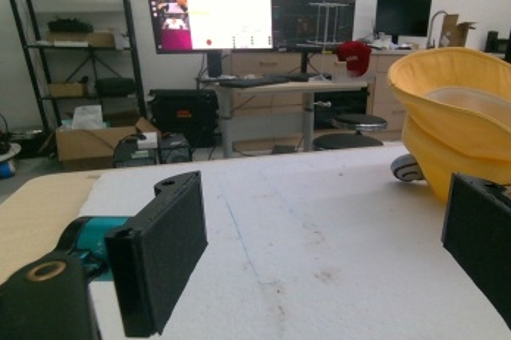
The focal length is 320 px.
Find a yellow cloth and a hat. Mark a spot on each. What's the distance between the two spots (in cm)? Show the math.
Yellow cloth: pixel (458, 141), depth ≈ 25.1 cm
Hat: pixel (353, 50), depth ≈ 171.4 cm
Offset in the image plane ≈ 67.6 cm
Depth offset = 171.4 - 25.1 = 146.3 cm
Distance = √(offset in the image plane² + depth offset²) = √(67.6² + 146.3²) = 161.2 cm
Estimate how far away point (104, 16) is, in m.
2.581
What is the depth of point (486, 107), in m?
0.360
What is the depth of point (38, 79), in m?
2.529
